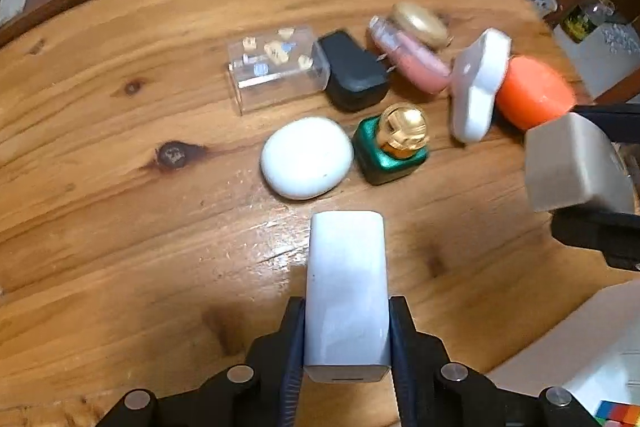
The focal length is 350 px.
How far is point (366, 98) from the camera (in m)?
0.218
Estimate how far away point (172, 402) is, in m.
0.069
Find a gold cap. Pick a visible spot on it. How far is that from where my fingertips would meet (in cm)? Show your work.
Where the fingertips would meet: pixel (345, 309), depth ≈ 13.1 cm
Gold cap: pixel (401, 135), depth ≈ 18.3 cm
Forward = object depth − fingertip depth = 18.3 − 13.1 = 5.2 cm
Right of the fingertips ≈ 3.1 cm
Down from the fingertips ≈ -8.0 cm
Straight-line distance = √(forward² + right² + down²) = √(5.2² + 3.1² + (-8.0)²) = 10.0 cm
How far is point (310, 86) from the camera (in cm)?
21.4
